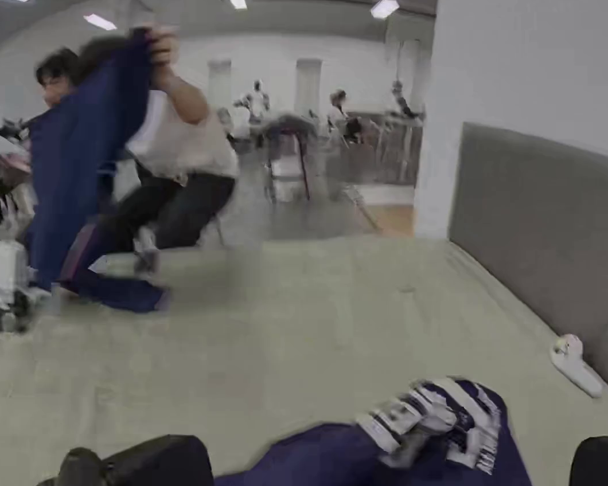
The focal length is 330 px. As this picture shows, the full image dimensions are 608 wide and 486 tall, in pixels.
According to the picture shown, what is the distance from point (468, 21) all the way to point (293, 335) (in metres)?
1.17

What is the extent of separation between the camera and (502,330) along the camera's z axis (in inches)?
21.28

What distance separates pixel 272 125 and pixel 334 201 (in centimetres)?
93.2

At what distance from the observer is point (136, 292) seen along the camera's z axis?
0.70m

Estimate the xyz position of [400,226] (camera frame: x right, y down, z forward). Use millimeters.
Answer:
(720, -132, 2399)

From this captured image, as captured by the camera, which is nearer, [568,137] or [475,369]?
[475,369]

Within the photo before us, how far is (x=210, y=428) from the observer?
0.39m

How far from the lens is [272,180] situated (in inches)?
119.35

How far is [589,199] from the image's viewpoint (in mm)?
430

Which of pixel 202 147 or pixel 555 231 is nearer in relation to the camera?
pixel 555 231

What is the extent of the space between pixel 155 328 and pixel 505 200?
0.83m

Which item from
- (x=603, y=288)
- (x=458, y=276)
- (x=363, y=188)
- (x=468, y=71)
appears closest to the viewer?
(x=603, y=288)

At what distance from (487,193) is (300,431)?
73.5 centimetres

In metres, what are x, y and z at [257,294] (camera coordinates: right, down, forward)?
(-0.103, 0.108, 0.706)

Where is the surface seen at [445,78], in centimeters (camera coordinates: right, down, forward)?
(51.1, -66.9, 110.8)

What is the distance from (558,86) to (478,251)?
49.9 cm

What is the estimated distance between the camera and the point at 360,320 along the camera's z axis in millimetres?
603

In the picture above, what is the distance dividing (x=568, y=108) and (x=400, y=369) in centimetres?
66.5

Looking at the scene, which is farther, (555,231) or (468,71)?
(468,71)

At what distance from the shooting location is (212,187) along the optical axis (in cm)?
117.5

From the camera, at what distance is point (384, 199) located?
3100 mm

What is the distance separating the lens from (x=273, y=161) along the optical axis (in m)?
3.04

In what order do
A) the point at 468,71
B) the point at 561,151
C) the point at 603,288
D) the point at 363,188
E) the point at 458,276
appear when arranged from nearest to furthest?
the point at 603,288, the point at 561,151, the point at 458,276, the point at 468,71, the point at 363,188
